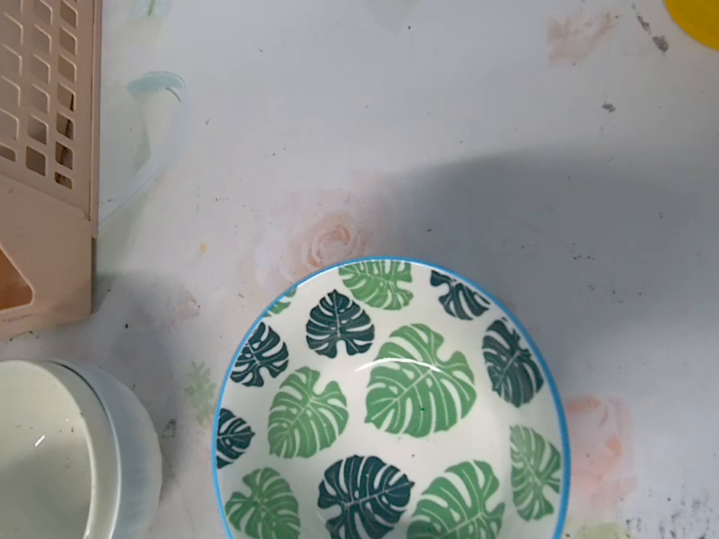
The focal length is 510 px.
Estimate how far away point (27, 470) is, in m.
0.296
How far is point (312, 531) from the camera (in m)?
0.208
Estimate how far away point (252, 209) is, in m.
0.314
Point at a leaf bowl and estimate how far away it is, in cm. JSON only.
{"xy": [393, 439], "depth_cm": 22.1}
